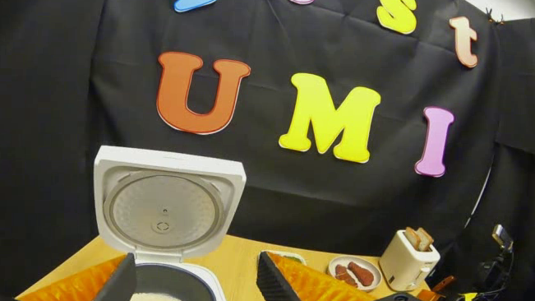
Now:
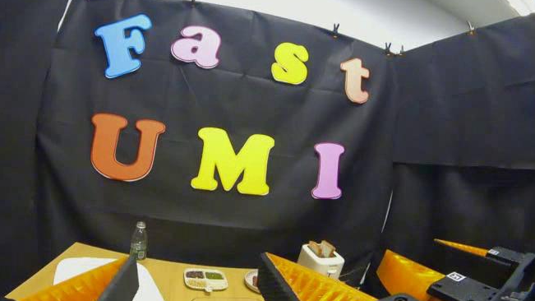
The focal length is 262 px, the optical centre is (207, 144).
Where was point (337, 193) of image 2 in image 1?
[440, 171]
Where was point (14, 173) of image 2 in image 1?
[60, 126]
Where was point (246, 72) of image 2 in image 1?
[348, 13]
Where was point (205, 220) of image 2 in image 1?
[291, 189]
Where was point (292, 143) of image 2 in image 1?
[399, 103]
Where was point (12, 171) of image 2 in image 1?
[58, 123]
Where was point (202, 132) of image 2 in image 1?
[296, 78]
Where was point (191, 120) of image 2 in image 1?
[283, 63]
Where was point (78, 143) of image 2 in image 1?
[141, 87]
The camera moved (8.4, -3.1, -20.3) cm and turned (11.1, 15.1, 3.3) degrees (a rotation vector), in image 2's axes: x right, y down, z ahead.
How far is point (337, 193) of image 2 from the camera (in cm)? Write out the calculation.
Match in image 1: (440, 171)
Lens distortion: too large to triangulate
Estimated depth ≈ 105.7 cm
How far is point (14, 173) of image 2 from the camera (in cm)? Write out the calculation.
Match in image 1: (60, 126)
Lens distortion: too large to triangulate
Estimated depth ≈ 83.2 cm
